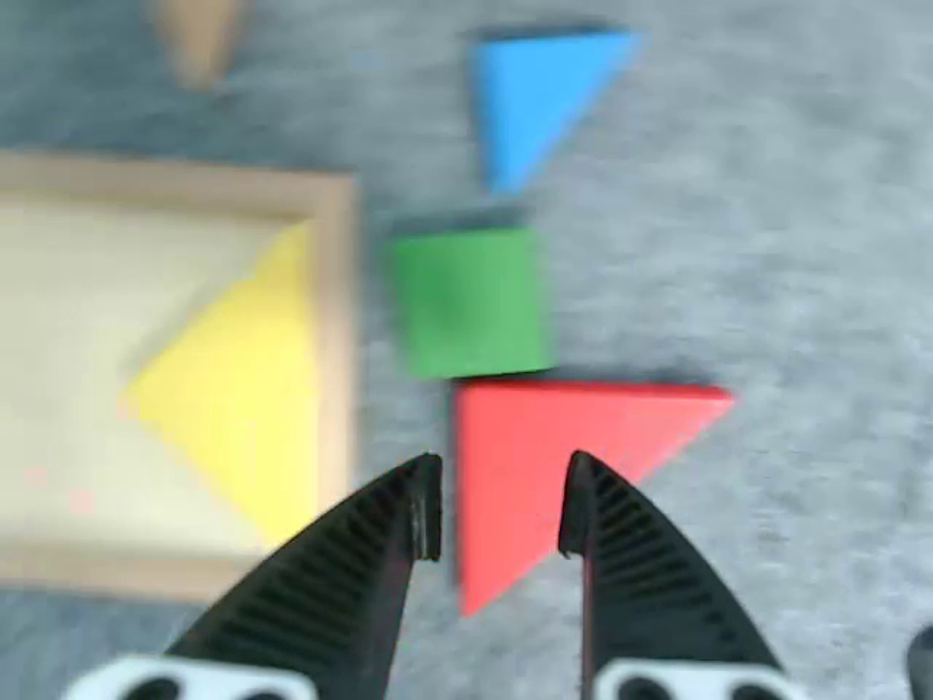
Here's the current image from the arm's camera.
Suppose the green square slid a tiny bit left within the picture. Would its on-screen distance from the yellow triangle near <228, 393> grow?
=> no
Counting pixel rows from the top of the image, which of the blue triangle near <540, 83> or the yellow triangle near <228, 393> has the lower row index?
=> the blue triangle
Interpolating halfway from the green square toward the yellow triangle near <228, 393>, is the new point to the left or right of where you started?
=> left
